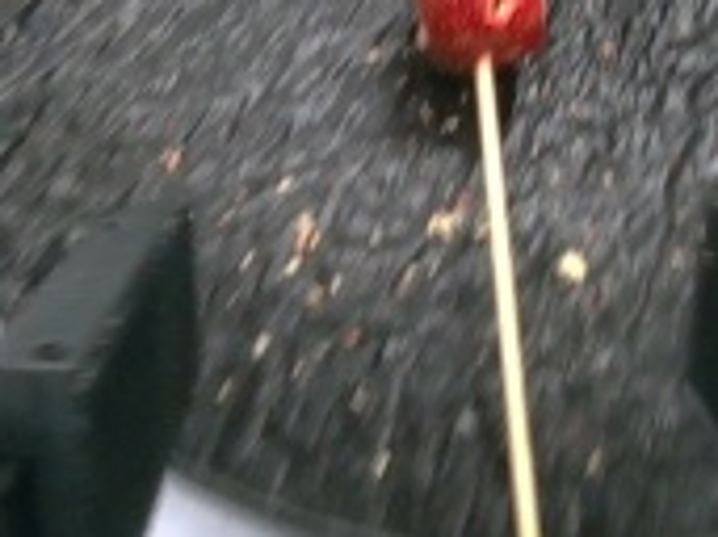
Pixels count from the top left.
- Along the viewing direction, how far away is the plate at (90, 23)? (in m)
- 0.158 m
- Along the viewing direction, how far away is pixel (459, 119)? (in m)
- 0.161 m
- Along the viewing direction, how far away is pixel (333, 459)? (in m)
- 0.129 m
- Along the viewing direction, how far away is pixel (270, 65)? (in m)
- 0.161 m
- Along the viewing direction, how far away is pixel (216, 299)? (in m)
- 0.140 m
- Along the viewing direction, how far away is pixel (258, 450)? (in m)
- 0.127 m
